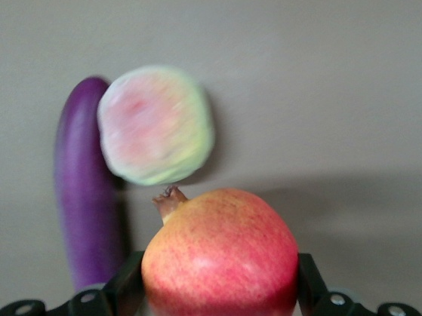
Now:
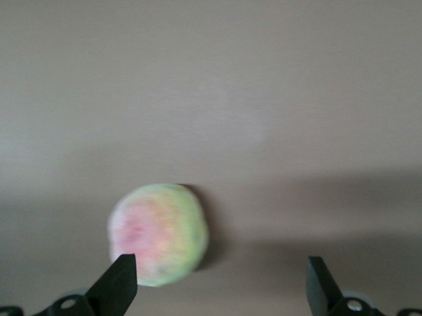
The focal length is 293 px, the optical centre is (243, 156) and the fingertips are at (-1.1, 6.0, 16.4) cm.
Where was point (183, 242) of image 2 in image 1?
[191, 124]
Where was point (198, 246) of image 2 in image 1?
[205, 137]
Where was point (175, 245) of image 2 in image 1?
[181, 125]
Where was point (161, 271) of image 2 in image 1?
[163, 155]
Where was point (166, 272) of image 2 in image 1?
[169, 157]
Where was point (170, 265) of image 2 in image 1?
[175, 148]
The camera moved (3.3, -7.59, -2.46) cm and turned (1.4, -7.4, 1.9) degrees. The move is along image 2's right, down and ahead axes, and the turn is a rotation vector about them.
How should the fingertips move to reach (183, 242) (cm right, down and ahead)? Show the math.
Match in image 1: (191, 124)
Lens distortion: small
With the camera's turn undone = (191, 124) rotated by (-1.4, 7.4, -1.9) degrees = (229, 133)
Shift in y = 133 - 242 = -109 px
Pixels from centre = 133 - 156 = -23 px
Depth = (focal length * move down - pixels from centre * move ahead) / shift = (293 * (-7.59) - (-23) * (-2.46)) / (-109) = (-2223.87 - 56.58) / (-109) = -2280.45 / (-109) = 20.9 cm
Right of the camera = (x - centre x) * depth / focal length = (183 - 243) * 20.9 / 293 = -4.3 cm
Down from the camera = (y - centre y) * depth / focal length = (242 - 156) * 20.9 / 293 = 6.1 cm
From the fingertips = (right, down, depth) - fingertips = (-4.3, 6.1, 20.9) - (-1.1, 6.0, 16.4) = (-3.2, 0.1, 4.5) cm
Between the fingers? no
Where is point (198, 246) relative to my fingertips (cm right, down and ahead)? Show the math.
Match in image 1: (205, 137)
Lens distortion: small
With the camera's turn undone = (205, 137) rotated by (-1.4, 7.4, -1.9) degrees = (243, 145)
Shift in y = 145 - 246 = -101 px
Pixels from centre = 145 - 156 = -11 px
Depth = (focal length * move down - pixels from centre * move ahead) / shift = (293 * (-7.59) - (-11) * (-2.46)) / (-101) = (-2223.87 - 27.06) / (-101) = -2250.93 / (-101) = 22.3 cm
Right of the camera = (x - centre x) * depth / focal length = (198 - 243) * 22.3 / 293 = -3.4 cm
Down from the camera = (y - centre y) * depth / focal length = (246 - 156) * 22.3 / 293 = 6.8 cm
From the fingertips = (right, down, depth) - fingertips = (-3.4, 6.8, 22.3) - (-1.1, 6.0, 16.4) = (-2.3, 0.8, 5.9) cm
Between the fingers? no
